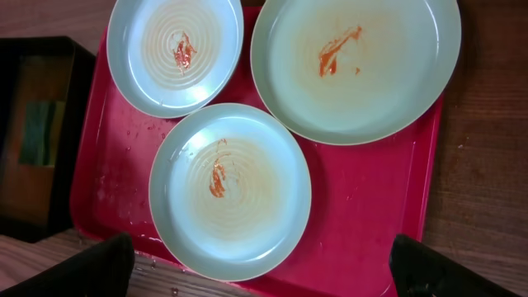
Turning the picture 90 degrees clockwise into portrait, which half would hold the top plate at pixel (x=175, y=40), the bottom or top?
Answer: top
Would rotating the camera to the left push the top plate at pixel (x=175, y=40) further from the centre of view?
Answer: no
